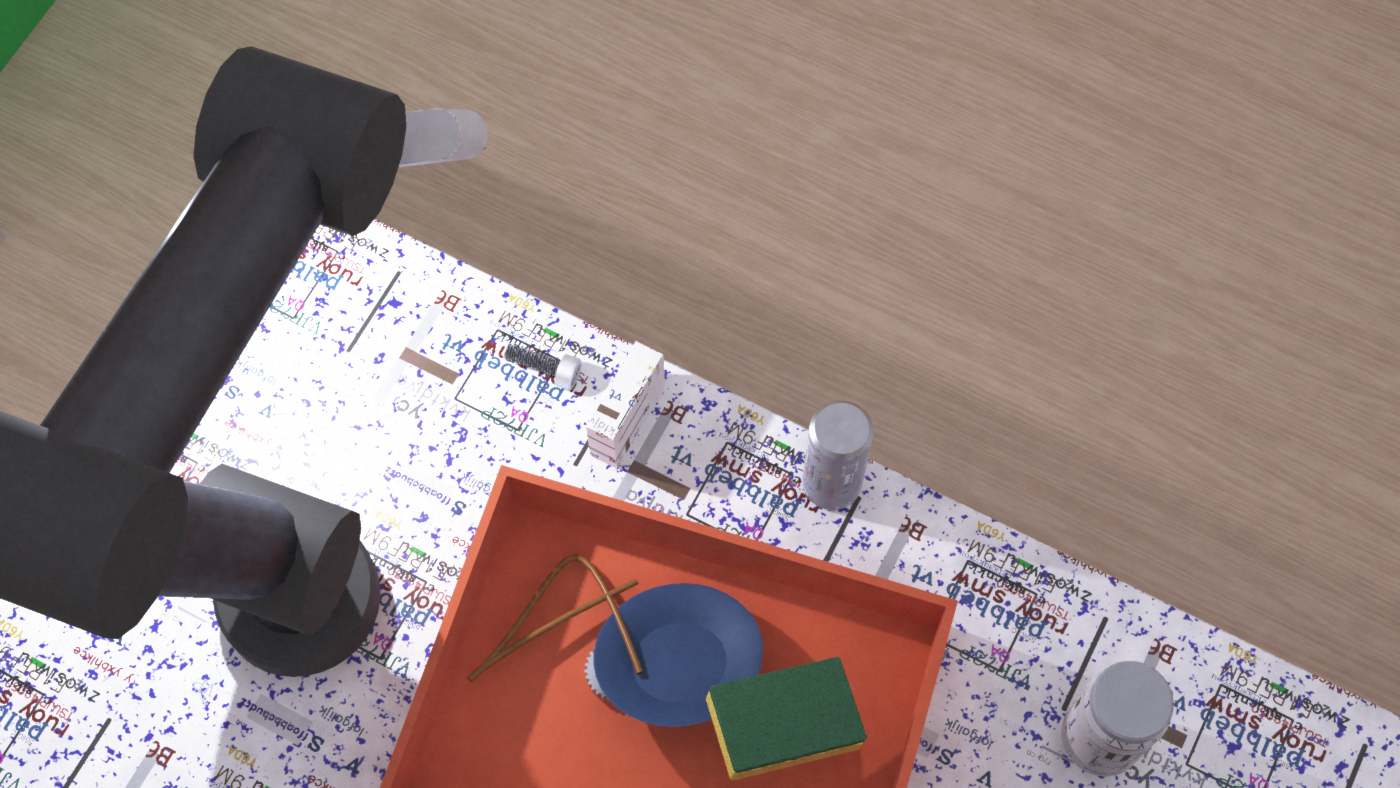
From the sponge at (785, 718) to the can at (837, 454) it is 0.2 meters.
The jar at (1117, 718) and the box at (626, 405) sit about 0.5 meters from each other.
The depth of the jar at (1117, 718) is 1.5 meters.
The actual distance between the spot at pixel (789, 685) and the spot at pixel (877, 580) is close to 0.1 meters.
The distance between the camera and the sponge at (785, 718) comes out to 1.6 meters.
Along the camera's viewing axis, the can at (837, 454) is 1.6 meters out.
